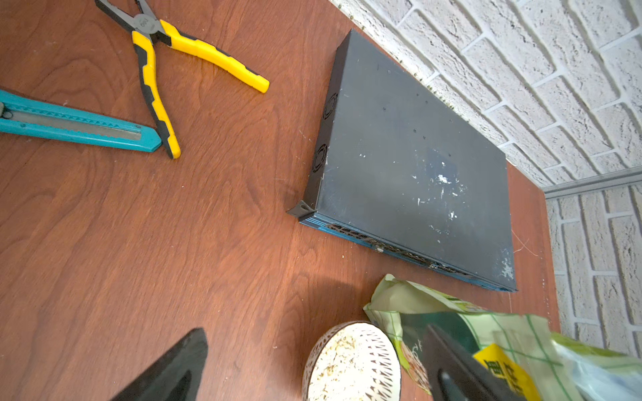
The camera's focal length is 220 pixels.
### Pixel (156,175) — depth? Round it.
Somewhere near 0.22 m.

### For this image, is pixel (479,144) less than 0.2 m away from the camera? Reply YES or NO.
NO

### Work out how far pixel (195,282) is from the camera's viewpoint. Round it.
Maybe 0.22 m.

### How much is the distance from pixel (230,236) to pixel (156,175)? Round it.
approx 0.09 m

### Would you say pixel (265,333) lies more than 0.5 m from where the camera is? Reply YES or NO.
NO

